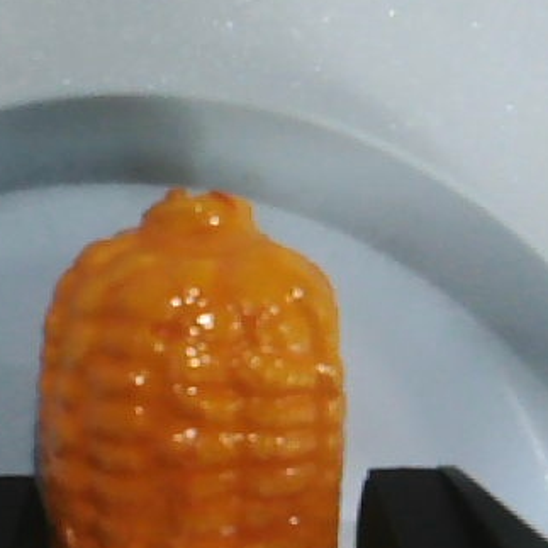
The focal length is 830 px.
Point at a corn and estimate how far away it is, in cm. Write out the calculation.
Position in the image: (194, 370)
Opposite edges: (41, 463), (340, 463)
Apparent size = 340 - 41 = 299 px
Actual size ~ 4.0 cm
Distance from the camera = focal length * actual size / apparent size = 830 * 4.0 / 299 = 11.1 cm
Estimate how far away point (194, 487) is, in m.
0.102
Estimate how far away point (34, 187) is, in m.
0.139
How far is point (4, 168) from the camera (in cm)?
13.7
